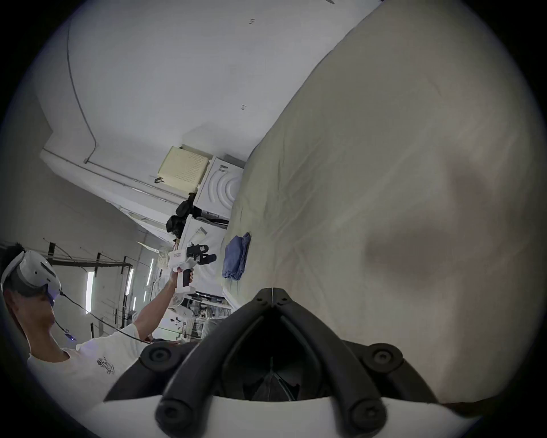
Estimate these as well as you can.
camera range to the surface at column 379, row 133	18.1 cm
deeper object, the surface at column 238, row 333 vs the surface at column 220, row 244	the surface at column 220, row 244
the surface at column 172, row 174 to the surface at column 379, row 133 straight line	167.9 cm
estimated 3D distance, the surface at column 177, row 108 to the surface at column 220, row 244	127.1 cm
line length the surface at column 153, row 190 to the surface at column 238, row 333	251.7 cm
the surface at column 249, row 105 z-depth	101.5 cm
the surface at column 177, row 108 z distance from camera	104.3 cm
